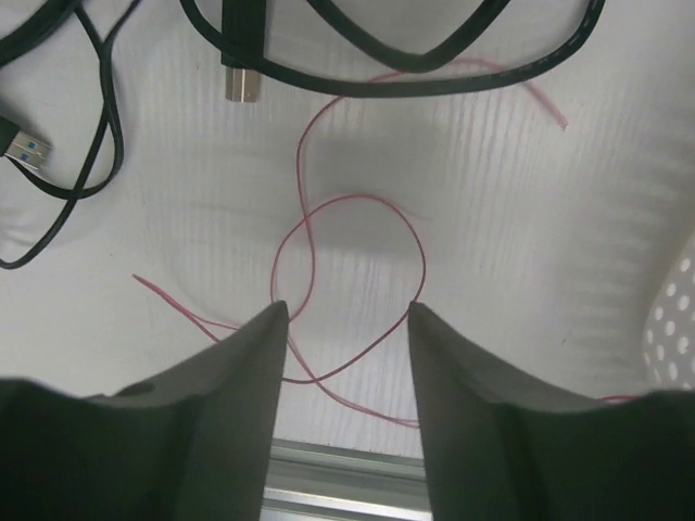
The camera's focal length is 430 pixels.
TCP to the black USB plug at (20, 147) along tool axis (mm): 76
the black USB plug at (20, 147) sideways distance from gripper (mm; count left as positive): +143
